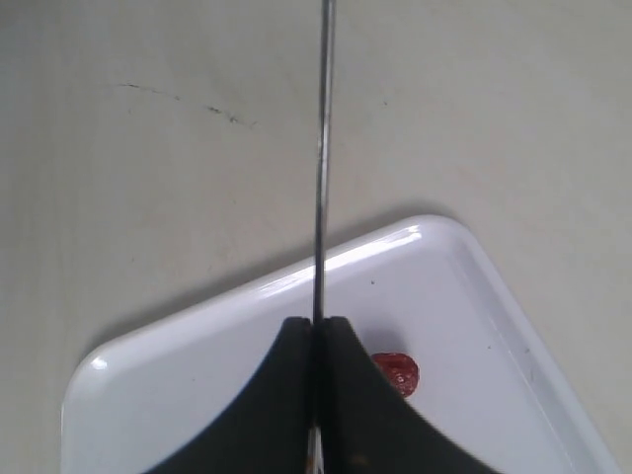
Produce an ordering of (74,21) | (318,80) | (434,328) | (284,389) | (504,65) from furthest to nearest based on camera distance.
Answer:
(74,21)
(318,80)
(504,65)
(434,328)
(284,389)

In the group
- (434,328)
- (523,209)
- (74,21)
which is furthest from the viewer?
(74,21)

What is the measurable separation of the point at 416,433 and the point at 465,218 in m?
0.238

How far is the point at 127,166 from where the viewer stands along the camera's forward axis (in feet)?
1.351

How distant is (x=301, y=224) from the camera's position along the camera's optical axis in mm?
326

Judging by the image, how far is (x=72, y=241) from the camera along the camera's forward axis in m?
0.381

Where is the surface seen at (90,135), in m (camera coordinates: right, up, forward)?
(-0.206, 0.075, 0.451)

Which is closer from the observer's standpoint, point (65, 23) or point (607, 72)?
point (607, 72)

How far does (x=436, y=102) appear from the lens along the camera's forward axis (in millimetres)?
352

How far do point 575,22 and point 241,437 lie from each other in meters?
0.389

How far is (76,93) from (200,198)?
0.232m

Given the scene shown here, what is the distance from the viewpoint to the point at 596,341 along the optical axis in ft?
0.781

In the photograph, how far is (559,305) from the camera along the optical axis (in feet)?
0.827

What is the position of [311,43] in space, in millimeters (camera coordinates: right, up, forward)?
(-3, 153, 432)

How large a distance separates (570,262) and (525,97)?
126mm

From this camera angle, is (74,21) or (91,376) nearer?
(91,376)

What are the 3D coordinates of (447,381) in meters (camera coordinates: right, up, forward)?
(0.067, -0.082, 0.245)

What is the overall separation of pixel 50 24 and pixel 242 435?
676 mm

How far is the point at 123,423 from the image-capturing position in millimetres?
283

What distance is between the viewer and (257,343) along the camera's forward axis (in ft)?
0.938

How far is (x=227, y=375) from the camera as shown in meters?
0.280

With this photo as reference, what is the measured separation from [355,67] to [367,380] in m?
0.347

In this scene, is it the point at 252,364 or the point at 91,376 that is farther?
the point at 91,376
